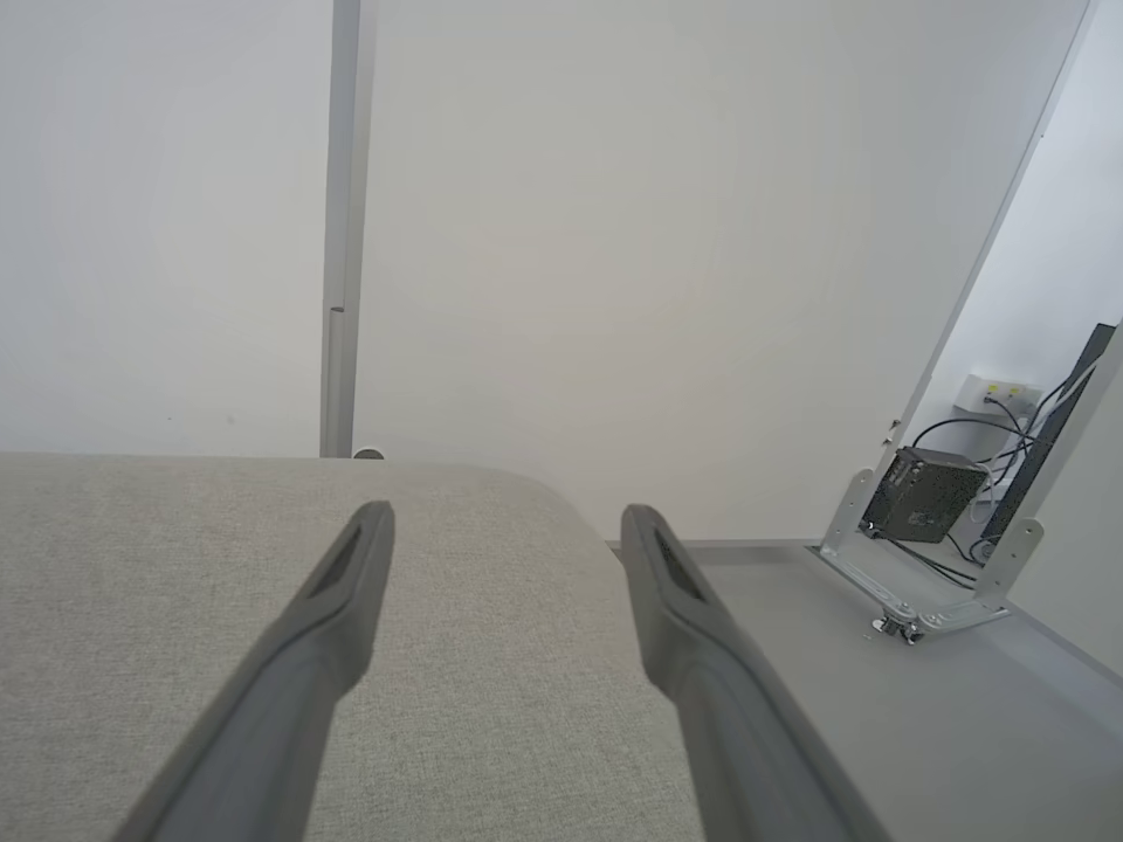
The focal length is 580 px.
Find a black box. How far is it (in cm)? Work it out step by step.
Position in the image: (922, 490)
Opposite edges: (902, 541), (948, 453)
Size in the image = √((948 − 902)² + (541 − 453)²) = 99 px
Physical size ≈ 22.5 cm
Depth = focal length × physical size ÷ size in the image = 580 × 22.5 ÷ 99 = 131.8 cm
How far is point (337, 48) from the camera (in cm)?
55.6
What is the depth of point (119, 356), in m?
0.611
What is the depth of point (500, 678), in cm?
31.4
